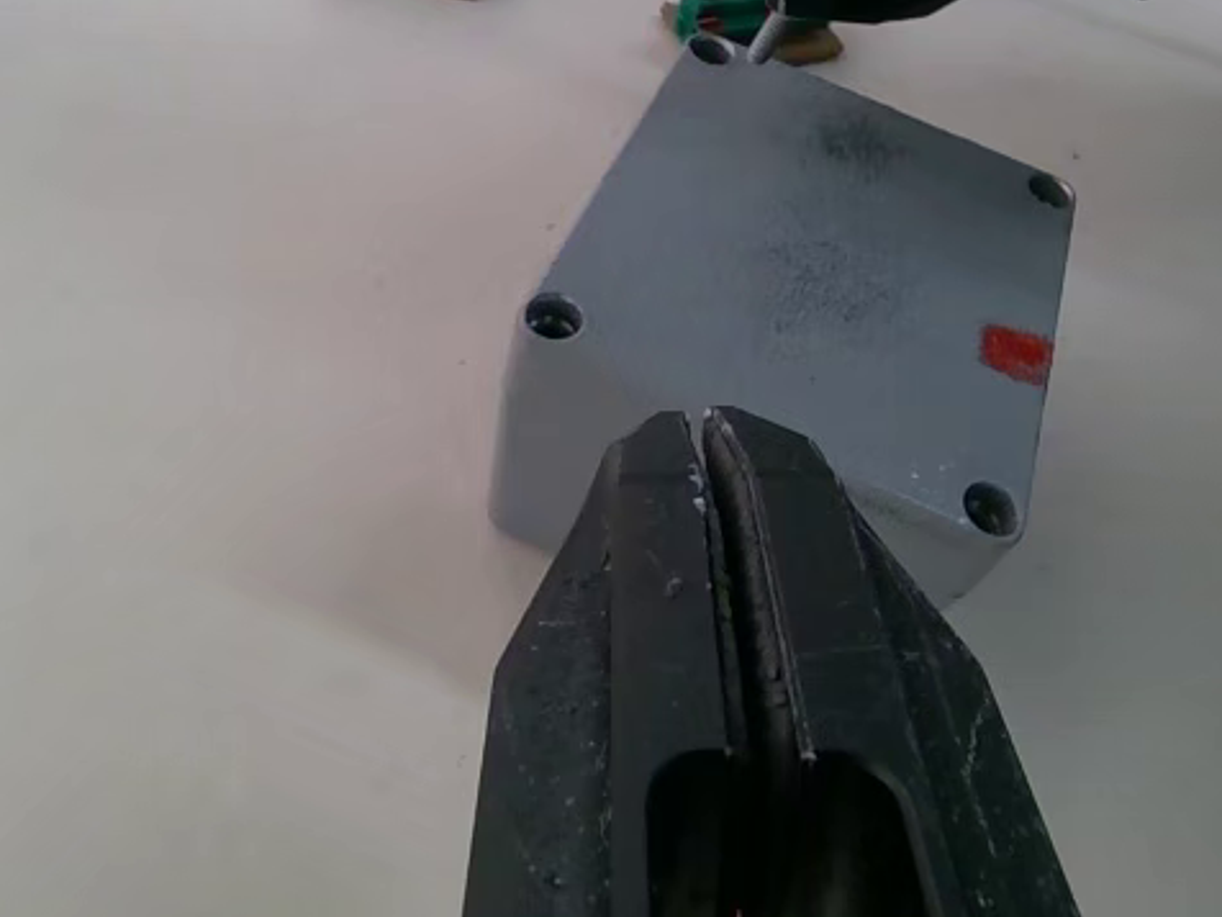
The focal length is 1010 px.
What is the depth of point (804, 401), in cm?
13.0
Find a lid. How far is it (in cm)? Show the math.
Position in the image: (807, 260)
Opposite edges: (541, 287), (1051, 365)
Apparent size = sqrt((1051 - 541)^2 + (365 - 287)^2) = 516 px
Real size ≈ 7.2 cm
Distance = focal length * real size / apparent size = 1010 * 7.2 / 516 = 14.1 cm
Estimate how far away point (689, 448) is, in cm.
8.6
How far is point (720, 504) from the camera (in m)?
0.079
